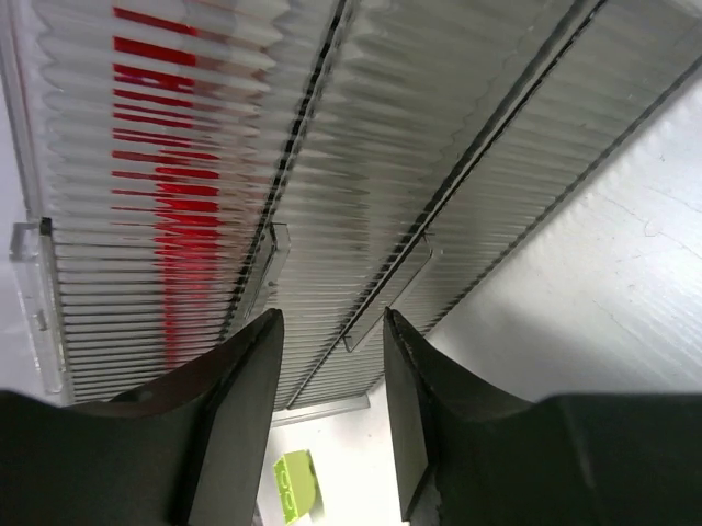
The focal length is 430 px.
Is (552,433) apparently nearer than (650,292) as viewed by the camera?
Yes

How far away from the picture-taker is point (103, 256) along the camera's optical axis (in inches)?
4.13

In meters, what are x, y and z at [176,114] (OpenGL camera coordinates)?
(-0.034, 0.030, -0.084)

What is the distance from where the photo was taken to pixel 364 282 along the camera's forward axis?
15.5cm

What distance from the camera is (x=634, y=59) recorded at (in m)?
0.113

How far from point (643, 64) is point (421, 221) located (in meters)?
0.073

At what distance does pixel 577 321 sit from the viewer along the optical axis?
6.01 inches

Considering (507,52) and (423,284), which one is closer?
(507,52)

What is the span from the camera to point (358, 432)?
0.287m

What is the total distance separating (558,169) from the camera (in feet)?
0.461

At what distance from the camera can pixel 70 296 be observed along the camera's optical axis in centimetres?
11.1

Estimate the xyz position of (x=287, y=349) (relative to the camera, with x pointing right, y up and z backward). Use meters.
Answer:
(-0.027, -0.034, -0.182)

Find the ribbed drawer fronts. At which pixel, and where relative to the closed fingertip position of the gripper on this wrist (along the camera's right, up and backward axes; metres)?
(461, 164), offset (0.037, 0.046, 0.028)

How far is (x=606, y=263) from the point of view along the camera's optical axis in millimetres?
143

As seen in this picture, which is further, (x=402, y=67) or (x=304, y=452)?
(x=304, y=452)

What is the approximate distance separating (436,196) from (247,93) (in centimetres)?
6.5

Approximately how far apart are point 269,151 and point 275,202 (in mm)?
16

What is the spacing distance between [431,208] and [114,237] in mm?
88
